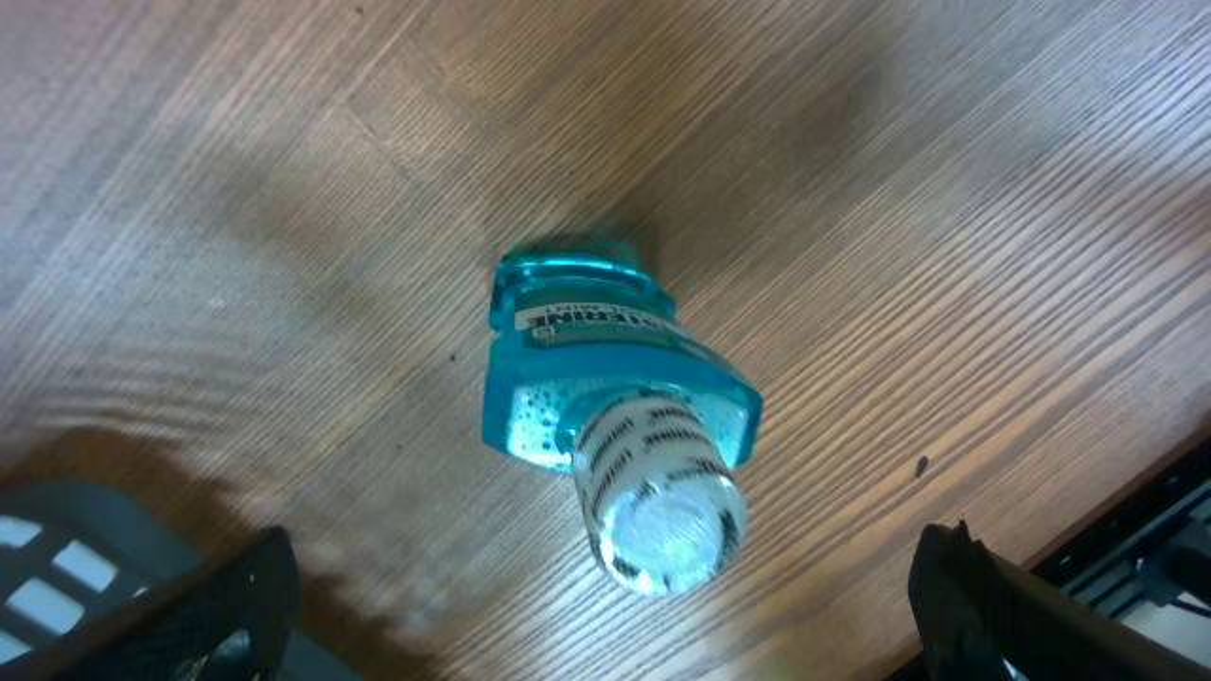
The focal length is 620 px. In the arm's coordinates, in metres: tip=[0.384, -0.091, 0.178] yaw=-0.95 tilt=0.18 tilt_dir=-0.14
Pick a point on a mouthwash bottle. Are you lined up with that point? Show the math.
Mouthwash bottle: pixel (619, 405)
Where the gripper would land: (583, 465)
Error right in the image: about 0.009 m
Error up in the image: about 0.006 m
Image right, in the arm's axes = (cos(yaw), sin(yaw)) = (cos(-0.95), sin(-0.95)) = (0.582, -0.813)
Image up, in the arm's axes = (-sin(yaw), cos(yaw)) = (0.813, 0.582)
Move = error right * image right + error up * image up = 0.009 * (0.582, -0.813) + 0.006 * (0.813, 0.582) = (0.010, -0.004) m
Goal = tip + move = (0.384, -0.091) + (0.010, -0.004) = (0.394, -0.095) m
Distance to move = sqrt(0.010^2 + (-0.004)^2) = 0.011 m
Lined up (within 0.02 m)? 0.011 < 0.02, so yes
